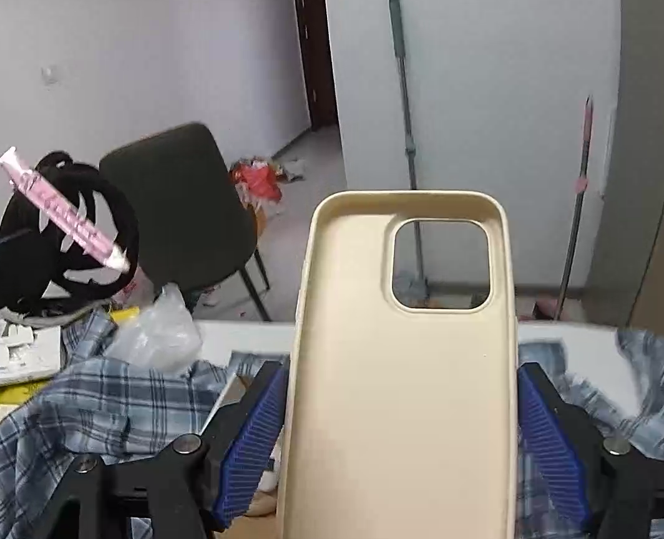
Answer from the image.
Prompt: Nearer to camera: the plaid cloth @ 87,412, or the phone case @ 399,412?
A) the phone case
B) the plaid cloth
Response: A

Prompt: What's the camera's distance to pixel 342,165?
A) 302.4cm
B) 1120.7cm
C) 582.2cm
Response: A

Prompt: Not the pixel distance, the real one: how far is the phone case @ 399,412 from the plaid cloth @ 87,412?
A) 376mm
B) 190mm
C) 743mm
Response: A

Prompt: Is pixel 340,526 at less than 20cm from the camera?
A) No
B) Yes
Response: B

